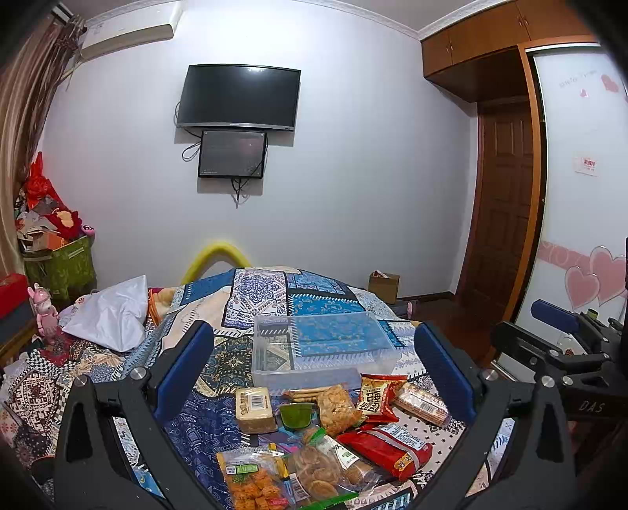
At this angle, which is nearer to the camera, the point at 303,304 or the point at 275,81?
the point at 303,304

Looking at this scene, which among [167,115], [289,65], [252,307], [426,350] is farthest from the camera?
[289,65]

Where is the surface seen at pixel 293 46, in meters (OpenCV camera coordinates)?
(-0.147, -1.412, 1.190)

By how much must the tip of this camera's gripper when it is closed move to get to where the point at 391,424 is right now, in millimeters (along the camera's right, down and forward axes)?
(110, 209, 138)

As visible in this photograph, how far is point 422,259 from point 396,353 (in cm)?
176.0

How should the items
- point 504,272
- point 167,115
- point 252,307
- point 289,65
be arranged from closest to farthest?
point 252,307 < point 167,115 < point 289,65 < point 504,272

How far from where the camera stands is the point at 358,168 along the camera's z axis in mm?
1570

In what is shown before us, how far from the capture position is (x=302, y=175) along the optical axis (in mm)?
1480

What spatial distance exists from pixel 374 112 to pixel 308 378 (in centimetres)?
171.2

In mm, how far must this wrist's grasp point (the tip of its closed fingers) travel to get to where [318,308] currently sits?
549

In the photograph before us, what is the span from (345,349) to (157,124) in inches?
62.55

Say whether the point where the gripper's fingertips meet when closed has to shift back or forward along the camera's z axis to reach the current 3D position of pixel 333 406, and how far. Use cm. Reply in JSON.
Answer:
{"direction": "forward", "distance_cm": 16.1}

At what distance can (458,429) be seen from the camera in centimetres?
25.5

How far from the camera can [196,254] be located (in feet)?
4.655

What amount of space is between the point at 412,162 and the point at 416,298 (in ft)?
3.952

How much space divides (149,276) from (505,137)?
9.792ft

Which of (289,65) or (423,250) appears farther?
(423,250)

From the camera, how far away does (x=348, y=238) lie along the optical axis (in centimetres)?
169.3

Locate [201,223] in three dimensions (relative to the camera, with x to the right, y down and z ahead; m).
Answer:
(-0.705, -0.186, 1.378)

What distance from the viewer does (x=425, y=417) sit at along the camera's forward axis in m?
0.286

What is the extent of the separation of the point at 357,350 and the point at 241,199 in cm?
119.7

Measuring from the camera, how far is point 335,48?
1262mm

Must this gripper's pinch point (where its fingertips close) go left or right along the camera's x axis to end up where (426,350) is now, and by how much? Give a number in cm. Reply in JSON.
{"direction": "right", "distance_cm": 5.2}

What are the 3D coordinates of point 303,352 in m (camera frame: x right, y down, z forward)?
(-0.022, 0.211, 0.483)

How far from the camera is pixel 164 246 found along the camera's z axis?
1.336m

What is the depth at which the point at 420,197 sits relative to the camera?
178.0 centimetres
